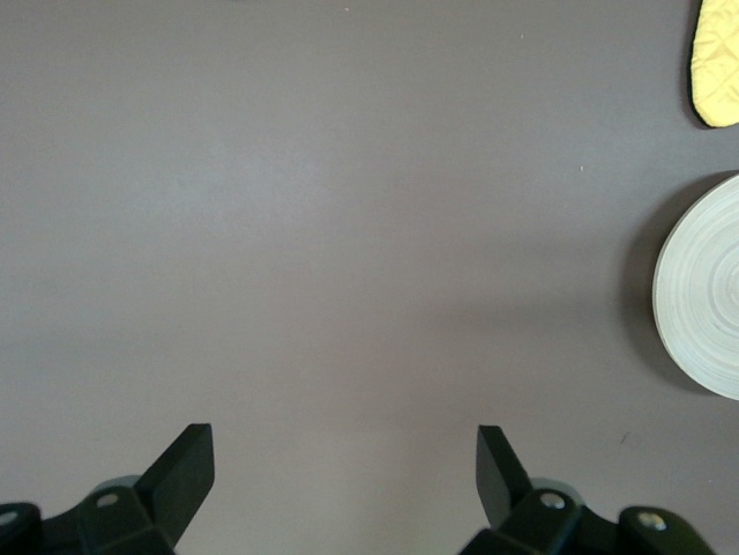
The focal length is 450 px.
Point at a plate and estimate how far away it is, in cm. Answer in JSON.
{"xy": [696, 276], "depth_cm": 57.3}
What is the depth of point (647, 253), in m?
0.59
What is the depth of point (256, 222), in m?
0.60
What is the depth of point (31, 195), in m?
0.60
